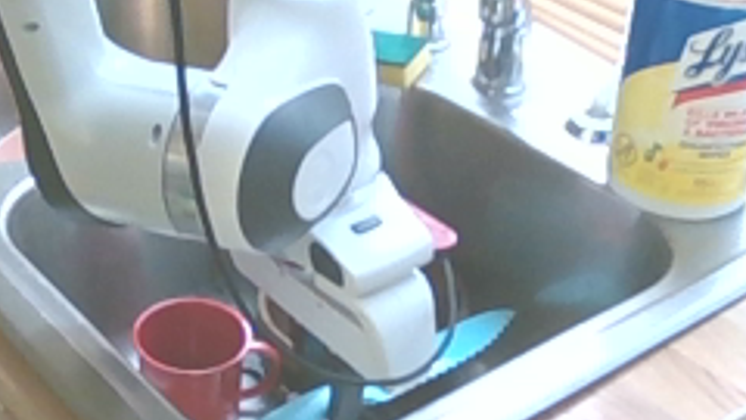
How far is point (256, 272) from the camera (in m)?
0.875
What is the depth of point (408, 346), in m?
0.755
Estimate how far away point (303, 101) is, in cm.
64.8
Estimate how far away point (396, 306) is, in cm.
74.3
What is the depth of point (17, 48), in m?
0.622
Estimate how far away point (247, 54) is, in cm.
65.8
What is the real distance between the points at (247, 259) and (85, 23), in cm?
26.9
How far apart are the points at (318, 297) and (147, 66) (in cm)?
20.0
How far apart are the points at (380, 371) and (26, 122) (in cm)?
26.1
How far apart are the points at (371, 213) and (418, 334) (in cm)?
8.0
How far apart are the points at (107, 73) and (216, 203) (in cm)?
10.3
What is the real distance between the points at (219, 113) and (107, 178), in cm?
7.5
